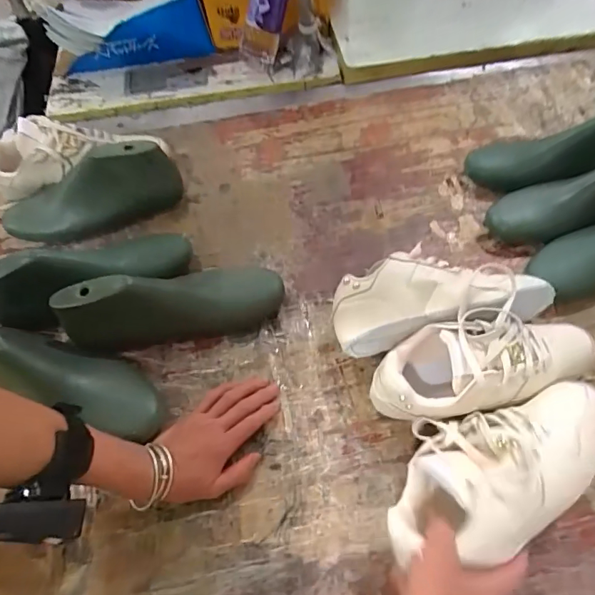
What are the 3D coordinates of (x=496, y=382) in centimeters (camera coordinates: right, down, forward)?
(20.0, 8.4, 42.8)

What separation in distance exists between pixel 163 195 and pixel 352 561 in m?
0.532

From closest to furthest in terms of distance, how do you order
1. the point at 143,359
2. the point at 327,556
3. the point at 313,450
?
the point at 327,556, the point at 313,450, the point at 143,359

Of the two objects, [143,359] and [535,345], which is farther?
[143,359]

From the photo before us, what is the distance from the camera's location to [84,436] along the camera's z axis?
1.320ft

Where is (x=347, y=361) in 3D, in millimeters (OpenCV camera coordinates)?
(62, 78, 536)

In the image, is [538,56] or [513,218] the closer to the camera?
[513,218]

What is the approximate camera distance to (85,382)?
50.5cm

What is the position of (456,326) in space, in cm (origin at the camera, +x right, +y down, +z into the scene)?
(16.8, 3.0, 45.3)

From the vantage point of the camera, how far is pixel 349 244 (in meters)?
0.619

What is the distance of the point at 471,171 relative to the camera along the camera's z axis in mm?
640

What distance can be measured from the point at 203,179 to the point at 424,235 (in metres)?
0.352

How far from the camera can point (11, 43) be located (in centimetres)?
107.3

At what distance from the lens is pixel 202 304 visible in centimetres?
54.8

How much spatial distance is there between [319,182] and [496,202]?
258 mm

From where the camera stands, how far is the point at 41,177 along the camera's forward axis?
64.6 centimetres

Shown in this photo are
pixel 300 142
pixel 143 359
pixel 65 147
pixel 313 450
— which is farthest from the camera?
pixel 300 142

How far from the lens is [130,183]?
0.640 metres

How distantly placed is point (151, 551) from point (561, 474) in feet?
1.333

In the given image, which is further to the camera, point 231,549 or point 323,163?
point 323,163

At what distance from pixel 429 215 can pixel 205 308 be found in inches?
13.54

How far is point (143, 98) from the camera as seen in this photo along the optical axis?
0.804m

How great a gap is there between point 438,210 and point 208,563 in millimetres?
529
